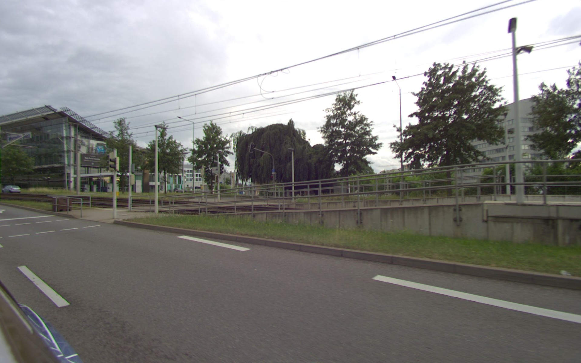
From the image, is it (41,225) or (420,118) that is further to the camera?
(420,118)

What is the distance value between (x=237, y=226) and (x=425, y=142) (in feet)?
79.2

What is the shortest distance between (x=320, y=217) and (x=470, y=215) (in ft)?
12.5

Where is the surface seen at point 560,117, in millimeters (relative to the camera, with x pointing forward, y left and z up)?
(21677, -19725, 4377)

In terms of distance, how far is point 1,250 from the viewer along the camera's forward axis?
7429 mm

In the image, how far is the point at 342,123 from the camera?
103 feet

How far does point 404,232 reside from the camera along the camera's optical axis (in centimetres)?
758

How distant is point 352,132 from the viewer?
31804mm

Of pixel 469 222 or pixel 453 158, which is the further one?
pixel 453 158

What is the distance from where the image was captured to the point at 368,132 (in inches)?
1213

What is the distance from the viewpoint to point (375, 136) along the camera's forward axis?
105 feet

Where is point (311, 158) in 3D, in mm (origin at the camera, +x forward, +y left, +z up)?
(38531, -3252, 2721)

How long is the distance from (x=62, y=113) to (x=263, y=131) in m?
67.9

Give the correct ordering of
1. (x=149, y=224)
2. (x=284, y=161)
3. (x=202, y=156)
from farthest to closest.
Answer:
(x=202, y=156)
(x=284, y=161)
(x=149, y=224)

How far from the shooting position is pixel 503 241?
6.22 meters

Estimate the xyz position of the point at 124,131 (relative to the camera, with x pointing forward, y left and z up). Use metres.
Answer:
(53.73, 28.73, 8.51)

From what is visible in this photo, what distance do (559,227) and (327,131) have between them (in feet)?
90.7

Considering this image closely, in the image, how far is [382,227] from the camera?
7.93 m

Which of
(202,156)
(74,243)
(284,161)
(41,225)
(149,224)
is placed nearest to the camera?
(74,243)

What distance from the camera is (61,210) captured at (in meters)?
18.3

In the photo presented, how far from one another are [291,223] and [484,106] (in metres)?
26.1

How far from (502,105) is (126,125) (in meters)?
54.6

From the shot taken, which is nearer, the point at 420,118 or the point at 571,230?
the point at 571,230
